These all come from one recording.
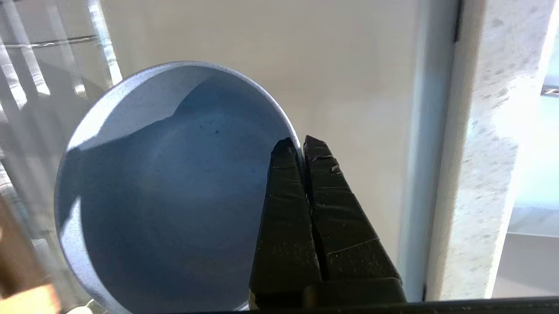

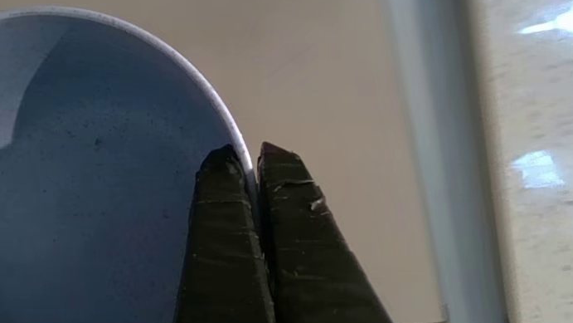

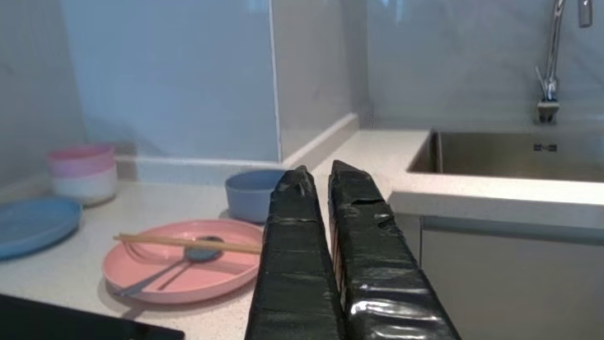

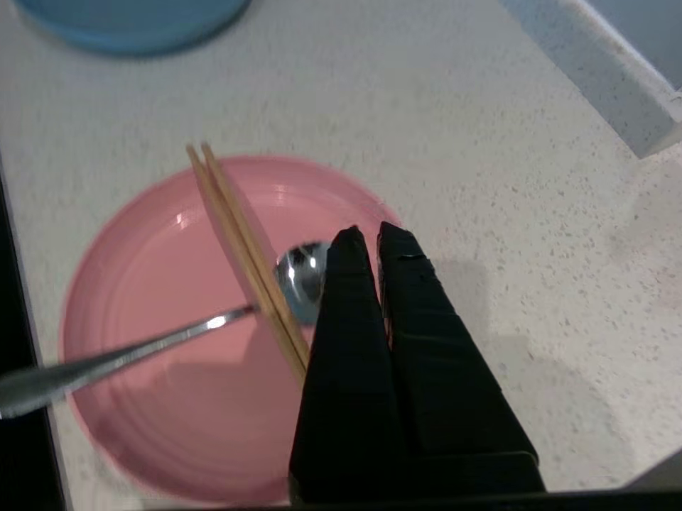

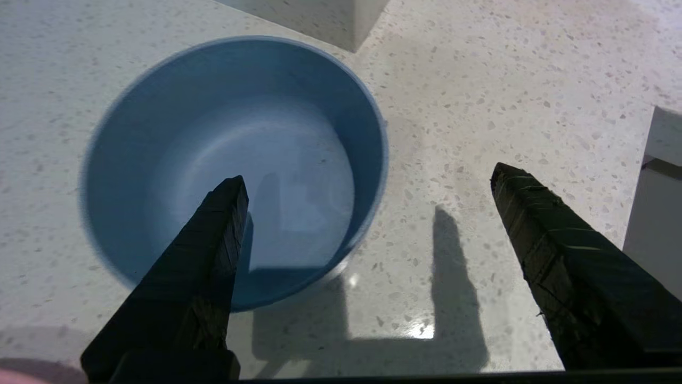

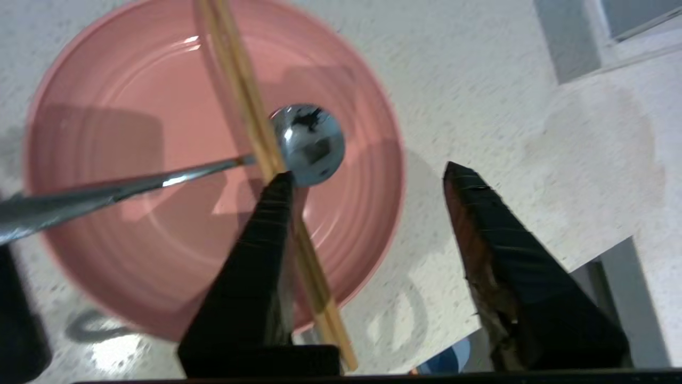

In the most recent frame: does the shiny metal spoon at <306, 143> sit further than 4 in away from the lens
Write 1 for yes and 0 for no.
1
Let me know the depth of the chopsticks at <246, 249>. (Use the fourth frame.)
about 11.0 in
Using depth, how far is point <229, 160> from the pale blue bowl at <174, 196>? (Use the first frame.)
about 1.6 in
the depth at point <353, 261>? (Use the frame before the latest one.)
about 7.1 in
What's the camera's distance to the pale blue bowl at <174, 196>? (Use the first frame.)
about 6.9 in
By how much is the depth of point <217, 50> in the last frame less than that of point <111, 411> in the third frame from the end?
1.3 in
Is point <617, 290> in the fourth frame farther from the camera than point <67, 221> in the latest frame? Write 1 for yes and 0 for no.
1
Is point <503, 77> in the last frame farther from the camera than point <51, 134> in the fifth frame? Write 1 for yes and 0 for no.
1
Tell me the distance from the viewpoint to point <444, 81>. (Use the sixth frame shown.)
about 11.9 in
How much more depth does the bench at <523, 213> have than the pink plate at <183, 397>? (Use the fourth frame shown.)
about 3.5 in
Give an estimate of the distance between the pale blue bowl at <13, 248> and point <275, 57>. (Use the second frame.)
about 5.9 in
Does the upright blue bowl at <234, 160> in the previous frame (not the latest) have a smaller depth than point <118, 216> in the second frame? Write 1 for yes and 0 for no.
0
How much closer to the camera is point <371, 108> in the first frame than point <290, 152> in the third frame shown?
27.5 in
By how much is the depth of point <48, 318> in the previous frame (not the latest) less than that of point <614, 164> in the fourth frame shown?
7.6 in
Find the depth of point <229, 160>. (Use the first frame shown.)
about 6.7 in
